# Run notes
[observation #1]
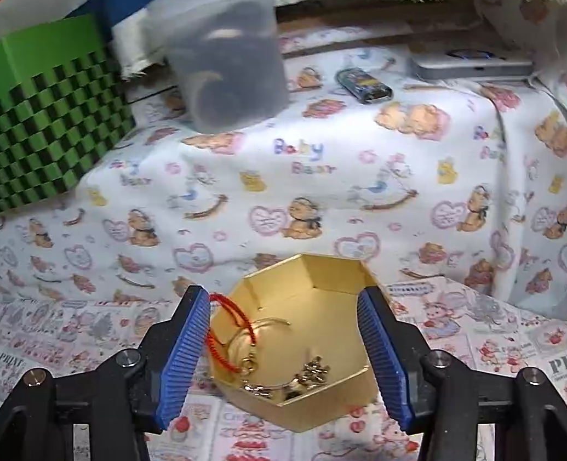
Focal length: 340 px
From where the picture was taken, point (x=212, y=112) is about 8.6 inches away.
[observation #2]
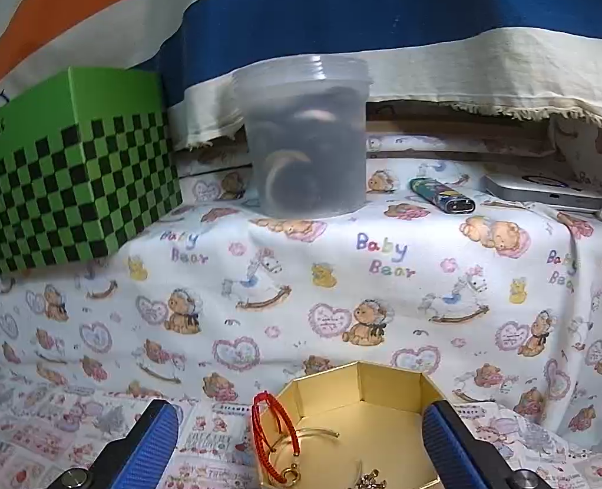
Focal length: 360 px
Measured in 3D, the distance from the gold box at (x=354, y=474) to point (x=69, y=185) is 10.3 inches.
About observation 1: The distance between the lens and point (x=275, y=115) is 8.9 inches.
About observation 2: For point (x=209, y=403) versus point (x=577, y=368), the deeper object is point (x=209, y=403).
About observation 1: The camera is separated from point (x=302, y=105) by 9.1 inches.
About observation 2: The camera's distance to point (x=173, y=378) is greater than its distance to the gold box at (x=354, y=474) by 3.5 inches.
